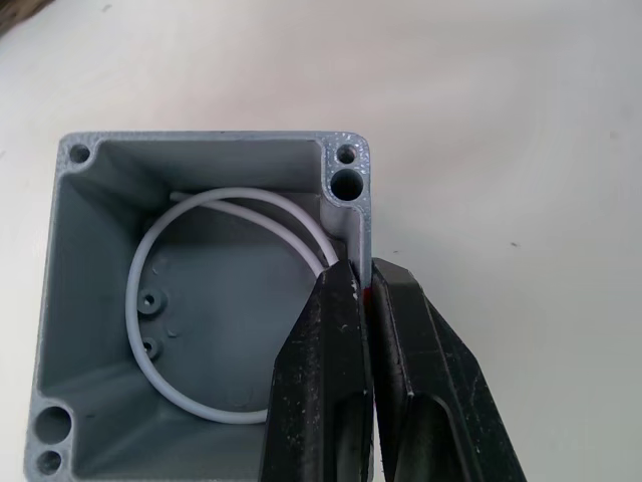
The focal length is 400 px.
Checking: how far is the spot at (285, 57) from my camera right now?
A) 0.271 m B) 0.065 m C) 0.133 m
C) 0.133 m
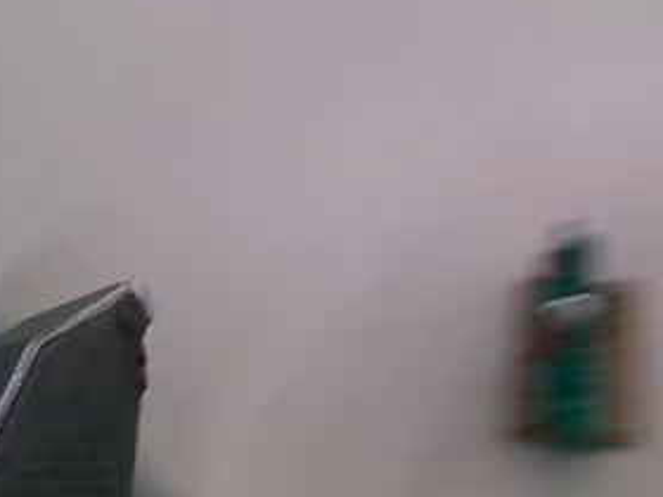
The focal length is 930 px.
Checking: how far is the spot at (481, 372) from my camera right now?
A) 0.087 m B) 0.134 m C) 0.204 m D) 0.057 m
C) 0.204 m
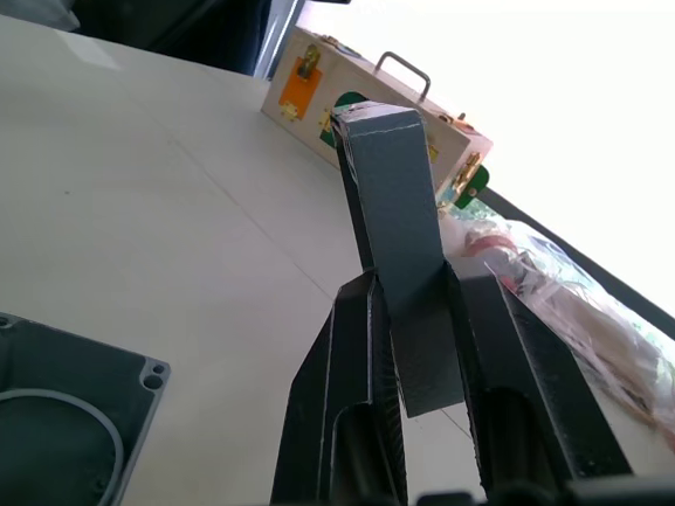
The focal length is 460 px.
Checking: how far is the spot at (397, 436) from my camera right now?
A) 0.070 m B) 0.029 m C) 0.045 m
A) 0.070 m
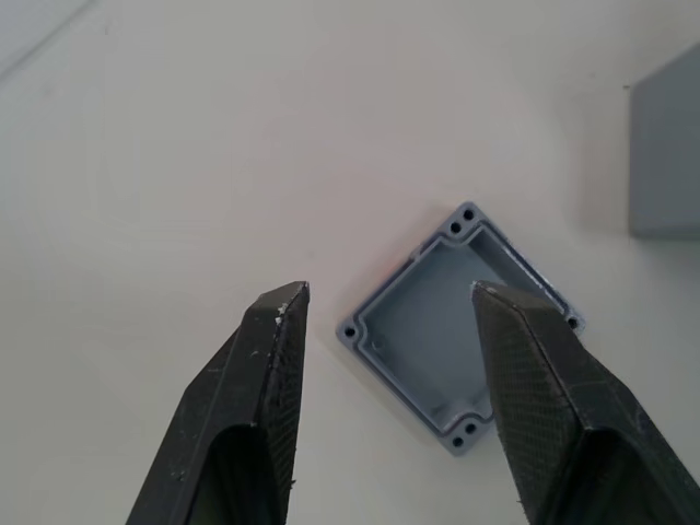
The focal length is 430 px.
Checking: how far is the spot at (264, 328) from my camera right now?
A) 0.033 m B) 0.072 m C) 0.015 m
B) 0.072 m
